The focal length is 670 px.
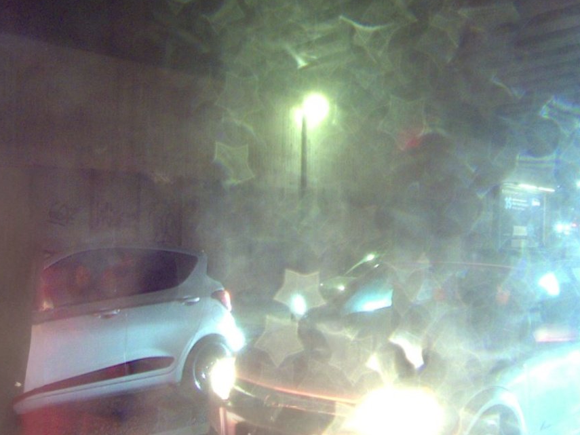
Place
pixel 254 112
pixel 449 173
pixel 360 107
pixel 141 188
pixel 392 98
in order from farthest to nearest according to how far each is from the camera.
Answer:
pixel 449 173 → pixel 360 107 → pixel 392 98 → pixel 254 112 → pixel 141 188

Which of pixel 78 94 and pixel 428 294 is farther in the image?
pixel 78 94

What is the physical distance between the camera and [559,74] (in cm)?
1677

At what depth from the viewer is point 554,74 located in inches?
661

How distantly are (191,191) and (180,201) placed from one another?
365 mm

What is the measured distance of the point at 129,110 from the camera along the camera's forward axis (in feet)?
42.8

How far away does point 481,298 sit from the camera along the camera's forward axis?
6.22 metres

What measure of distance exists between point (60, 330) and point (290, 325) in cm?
188

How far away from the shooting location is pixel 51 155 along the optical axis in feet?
38.6

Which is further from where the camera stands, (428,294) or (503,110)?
(503,110)

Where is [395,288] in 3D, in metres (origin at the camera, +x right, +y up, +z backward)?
(0.82, -0.54, -5.43)

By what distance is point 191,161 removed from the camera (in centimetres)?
1419

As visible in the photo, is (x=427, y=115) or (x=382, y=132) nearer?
(x=382, y=132)

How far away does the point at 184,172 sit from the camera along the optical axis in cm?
1403

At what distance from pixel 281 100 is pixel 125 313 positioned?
11.2m

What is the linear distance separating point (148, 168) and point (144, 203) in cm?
70

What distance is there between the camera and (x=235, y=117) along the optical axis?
594 inches

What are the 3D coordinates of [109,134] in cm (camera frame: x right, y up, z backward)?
(-346, 152, -1266)

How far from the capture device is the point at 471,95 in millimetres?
18793

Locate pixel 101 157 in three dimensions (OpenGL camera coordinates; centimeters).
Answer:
(-359, 109, -1252)

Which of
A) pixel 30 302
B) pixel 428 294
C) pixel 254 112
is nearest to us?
pixel 30 302

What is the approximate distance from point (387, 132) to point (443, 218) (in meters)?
3.92

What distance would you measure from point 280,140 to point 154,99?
12.4ft
